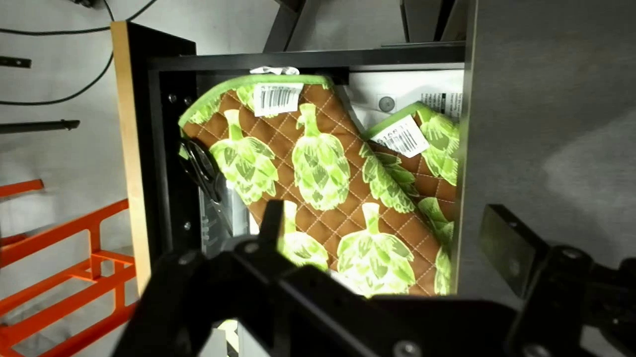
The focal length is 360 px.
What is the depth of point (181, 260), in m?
0.104
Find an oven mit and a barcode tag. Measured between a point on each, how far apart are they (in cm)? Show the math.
Oven mit: at (294, 156), depth ≈ 36.4 cm
Barcode tag: at (400, 138), depth ≈ 34.7 cm
Difference across the image ≈ 10.3 cm
Depth difference = 36.4 − 34.7 = 1.7 cm
Total distance = √(difference across the image² + depth difference²) = √(10.3² + 1.7²) = 10.4 cm
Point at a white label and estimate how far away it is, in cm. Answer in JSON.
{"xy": [444, 102], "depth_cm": 33.8}
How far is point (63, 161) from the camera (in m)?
1.422
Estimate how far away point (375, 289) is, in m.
0.359
